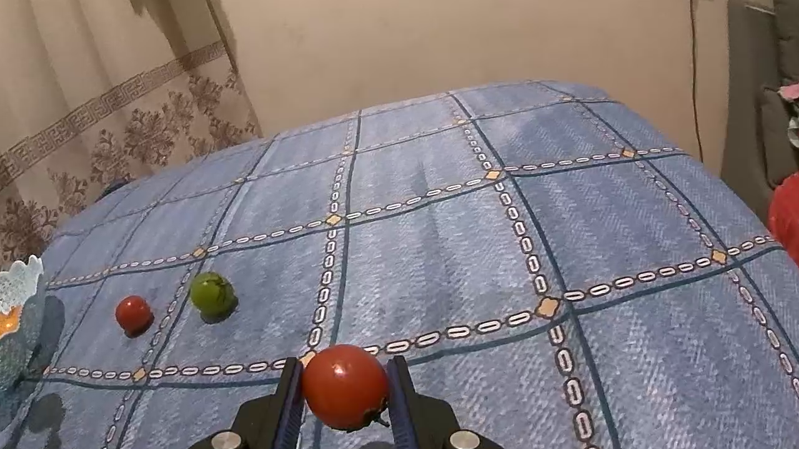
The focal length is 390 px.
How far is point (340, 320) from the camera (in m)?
0.217
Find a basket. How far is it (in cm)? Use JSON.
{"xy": [16, 276], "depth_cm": 33.2}
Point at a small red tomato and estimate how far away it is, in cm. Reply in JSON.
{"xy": [133, 314], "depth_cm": 25.6}
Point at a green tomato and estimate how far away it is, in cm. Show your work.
Position in the image: (210, 293)
Endpoints: (195, 277), (229, 311)
Size in pixels = √((229 - 195)² + (311 - 277)²) = 48 px
Real size ≈ 3.2 cm
Distance = focal length × real size / size in pixels = 390 × 3.2 / 48 = 26.0 cm
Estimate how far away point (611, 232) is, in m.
0.190
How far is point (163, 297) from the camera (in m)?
0.290
